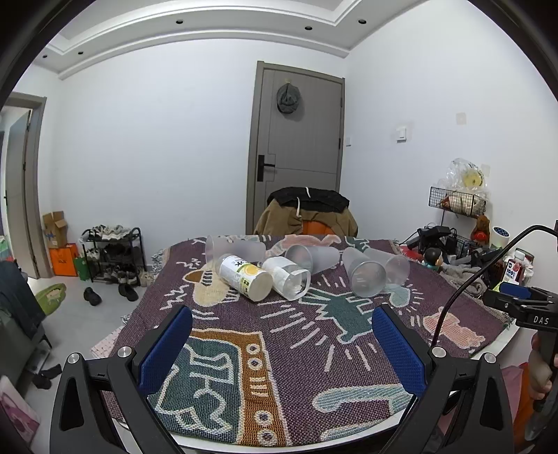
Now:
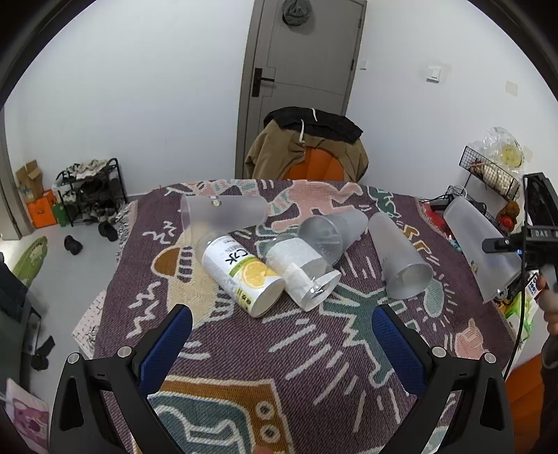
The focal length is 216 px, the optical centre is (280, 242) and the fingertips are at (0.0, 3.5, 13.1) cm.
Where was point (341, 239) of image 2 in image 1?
[312, 258]
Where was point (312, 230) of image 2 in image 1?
[295, 257]
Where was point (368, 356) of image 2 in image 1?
[336, 326]
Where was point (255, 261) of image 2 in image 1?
[253, 265]
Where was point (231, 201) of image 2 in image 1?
[240, 242]
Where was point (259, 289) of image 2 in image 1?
[254, 275]
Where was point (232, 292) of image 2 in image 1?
[237, 283]
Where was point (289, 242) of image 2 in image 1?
[276, 258]
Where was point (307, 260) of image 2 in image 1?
[286, 264]
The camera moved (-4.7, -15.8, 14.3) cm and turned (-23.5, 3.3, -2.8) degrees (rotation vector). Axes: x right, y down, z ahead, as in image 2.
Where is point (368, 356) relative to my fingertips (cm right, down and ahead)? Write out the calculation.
Same point in image 1: (336, 326)
Lens distortion: too large to triangulate
Depth ≈ 24.8 cm
Right of the camera ≈ 12.0 cm
Down from the camera ≈ 15.6 cm
From the fingertips = (right, down, depth) - fingertips = (12.0, 15.6, 24.8) - (0.0, 3.5, 13.1) = (12.0, 12.1, 11.7) cm
Would the fingertips close on that exact spot? no
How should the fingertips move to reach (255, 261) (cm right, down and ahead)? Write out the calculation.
Same point in image 1: (253, 265)
Lens distortion: small
Without the rotation = (253, 265) rotated by (23.5, -3.3, 2.8) degrees = (240, 172)
Parallax in y = 172 - 261 = -89 px
Pixels from centre = 172 - 242 = -70 px
Depth = (focal length * move down - pixels from centre * move ahead) / parallax = (216 * (-15.8) - (-70) * 14.3) / (-89) = (-3412.8 - (-1001)) / (-89) = -2411.8 / (-89) = 27.1 cm
Right of the camera = (x - centre x) * depth / focal length = (255 - 280) * 27.1 / 216 = -3.1 cm
Down from the camera = (y - centre y) * depth / focal length = (261 - 242) * 27.1 / 216 = 2.4 cm
From the fingertips = (right, down, depth) - fingertips = (-3.1, 2.4, 27.1) - (0.0, 3.5, 13.1) = (-3.1, -1.1, 14.0) cm
Would the fingertips close on that exact spot? no
